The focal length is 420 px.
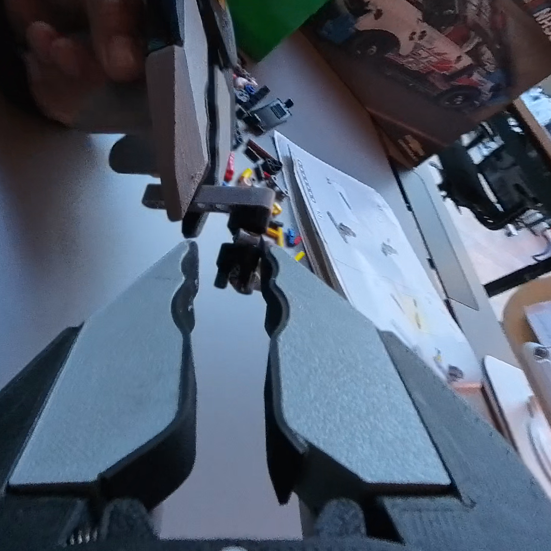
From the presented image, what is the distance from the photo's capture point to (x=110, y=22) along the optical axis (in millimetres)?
170

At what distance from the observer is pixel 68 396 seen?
0.07m

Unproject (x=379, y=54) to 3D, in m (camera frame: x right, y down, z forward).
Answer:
(0.152, -0.333, 0.666)

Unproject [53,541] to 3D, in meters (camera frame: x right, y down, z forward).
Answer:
(-0.030, 0.036, 0.052)

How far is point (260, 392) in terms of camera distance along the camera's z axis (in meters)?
0.25

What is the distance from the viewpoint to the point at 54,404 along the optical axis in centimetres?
7.1

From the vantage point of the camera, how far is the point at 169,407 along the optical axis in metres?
0.07

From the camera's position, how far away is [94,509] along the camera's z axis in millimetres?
59

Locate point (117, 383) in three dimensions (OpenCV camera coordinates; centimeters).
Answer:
(-3.1, 2.1, 7.7)

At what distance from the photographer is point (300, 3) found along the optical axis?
1.427 ft

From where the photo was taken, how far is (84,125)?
0.17m

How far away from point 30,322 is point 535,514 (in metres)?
0.18

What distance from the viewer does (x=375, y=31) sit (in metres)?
0.65

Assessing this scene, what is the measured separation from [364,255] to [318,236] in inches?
2.77
